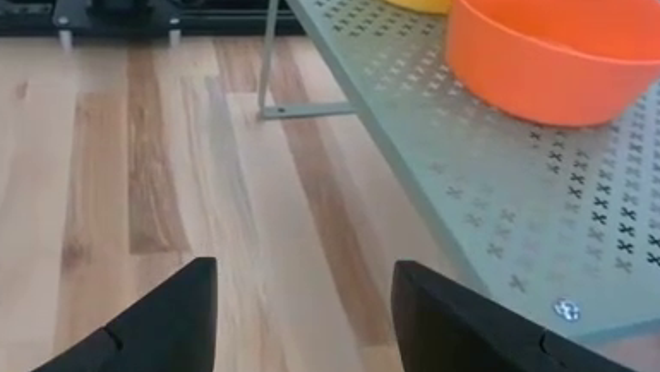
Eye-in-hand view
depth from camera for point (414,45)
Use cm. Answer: The camera is 33.9 centimetres from point (414,45).
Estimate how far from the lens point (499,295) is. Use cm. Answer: Looks like 20.9 centimetres.
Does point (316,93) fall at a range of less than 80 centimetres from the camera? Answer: Yes.
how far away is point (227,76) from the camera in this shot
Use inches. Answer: Depth: 20.7 inches.
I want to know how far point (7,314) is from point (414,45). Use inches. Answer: Straight line: 11.4 inches.
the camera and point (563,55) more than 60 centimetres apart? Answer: No.
